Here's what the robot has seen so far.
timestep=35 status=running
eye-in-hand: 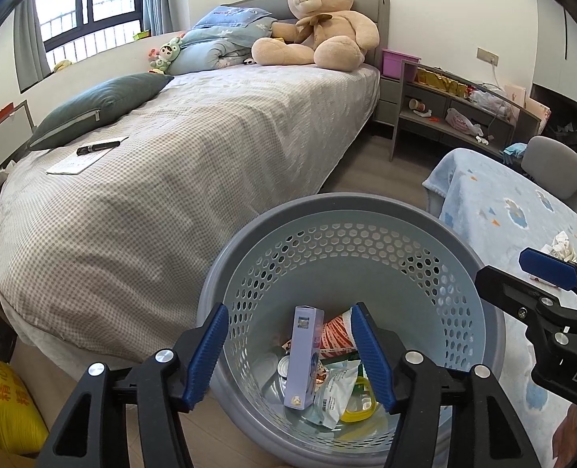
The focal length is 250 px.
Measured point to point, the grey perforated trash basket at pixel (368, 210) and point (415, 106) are 1334 mm apart.
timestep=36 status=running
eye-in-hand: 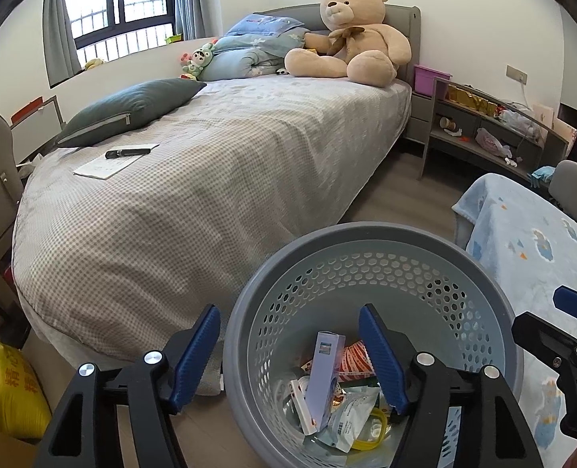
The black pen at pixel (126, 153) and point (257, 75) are 1234 mm apart.
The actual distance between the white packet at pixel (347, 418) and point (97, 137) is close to 817 mm.
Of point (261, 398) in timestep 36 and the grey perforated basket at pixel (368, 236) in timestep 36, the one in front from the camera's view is point (261, 398) in timestep 36.
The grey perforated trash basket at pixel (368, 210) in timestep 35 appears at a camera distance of 266 mm.
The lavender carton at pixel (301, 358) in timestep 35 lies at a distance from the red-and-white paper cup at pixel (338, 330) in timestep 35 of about 69 mm.
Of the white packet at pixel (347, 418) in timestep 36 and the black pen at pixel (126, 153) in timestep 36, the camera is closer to the white packet.
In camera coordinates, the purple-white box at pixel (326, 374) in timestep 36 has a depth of 291 mm.
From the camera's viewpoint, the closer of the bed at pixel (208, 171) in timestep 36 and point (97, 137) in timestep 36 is the bed at pixel (208, 171) in timestep 36.
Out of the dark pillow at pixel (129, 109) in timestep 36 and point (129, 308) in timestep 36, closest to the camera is point (129, 308) in timestep 36.
